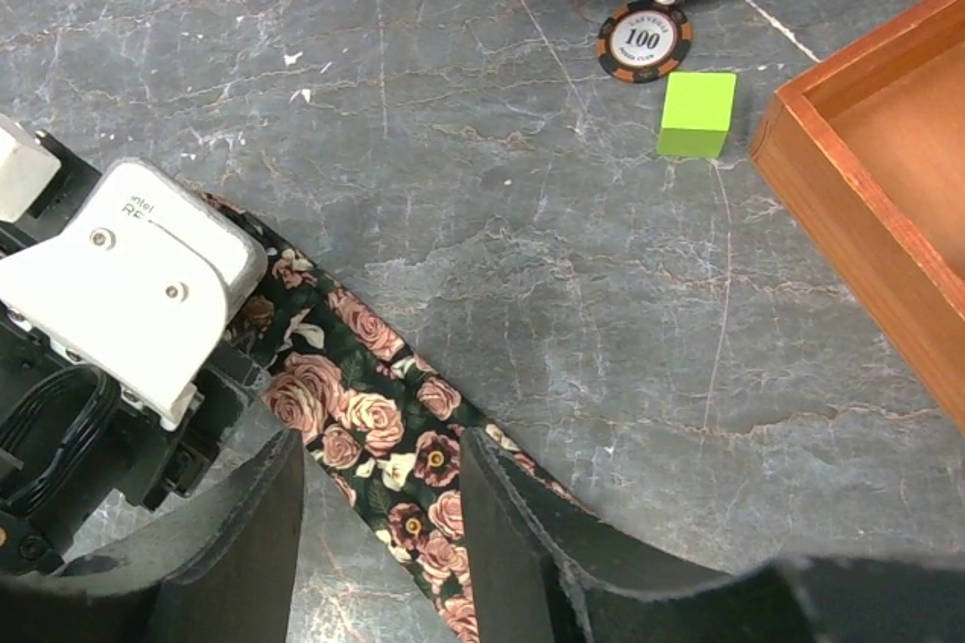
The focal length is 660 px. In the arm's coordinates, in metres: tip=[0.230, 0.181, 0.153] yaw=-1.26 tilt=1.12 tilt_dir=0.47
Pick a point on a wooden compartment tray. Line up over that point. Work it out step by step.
Wooden compartment tray: at (894, 145)
Spot straight below the gripper: (488, 470)
Error right in the image ≈ 0.164 m
Error up in the image ≈ 0.123 m
Image right, in the arm's axes = (cos(yaw), sin(yaw)) = (cos(-1.26), sin(-1.26)) = (0.306, -0.952)
Image up, in the arm's axes = (-sin(yaw), cos(yaw)) = (0.952, 0.306)
Move = error right × image right + error up × image up = 0.164 × (0.306, -0.952) + 0.123 × (0.952, 0.306) = (0.167, -0.118) m
New position = tip + move = (0.230, 0.181) + (0.167, -0.118) = (0.397, 0.063) m
Distance to move = √(0.167² + (-0.118)²) = 0.204 m
Lined up to begin with (within 0.02 m)? 0.204 ≥ 0.02, so no
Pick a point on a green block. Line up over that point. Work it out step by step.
Green block: at (701, 91)
Spot straight below the gripper: (488, 470)
Error right in the image ≈ 0.094 m
Error up in the image ≈ 0.145 m
Image right, in the arm's axes = (cos(yaw), sin(yaw)) = (cos(-1.26), sin(-1.26)) = (0.306, -0.952)
Image up, in the arm's axes = (-sin(yaw), cos(yaw)) = (0.952, 0.306)
Move = error right × image right + error up × image up = 0.094 × (0.306, -0.952) + 0.145 × (0.952, 0.306) = (0.167, -0.045) m
New position = tip + move = (0.230, 0.181) + (0.167, -0.045) = (0.397, 0.136) m
Distance to move = √(0.167² + (-0.045)²) = 0.173 m
Lined up to begin with (within 0.02 m)? 0.173 ≥ 0.02, so no
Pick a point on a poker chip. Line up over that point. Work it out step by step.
Poker chip: at (648, 34)
Spot straight below the gripper: (488, 470)
Error right in the image ≈ 0.079 m
Error up in the image ≈ 0.191 m
Image right, in the arm's axes = (cos(yaw), sin(yaw)) = (cos(-1.26), sin(-1.26)) = (0.306, -0.952)
Image up, in the arm's axes = (-sin(yaw), cos(yaw)) = (0.952, 0.306)
Move = error right × image right + error up × image up = 0.079 × (0.306, -0.952) + 0.191 × (0.952, 0.306) = (0.206, -0.017) m
New position = tip + move = (0.230, 0.181) + (0.206, -0.017) = (0.436, 0.164) m
Distance to move = √(0.206² + (-0.017)²) = 0.207 m
Lined up to begin with (within 0.02 m)? 0.207 ≥ 0.02, so no
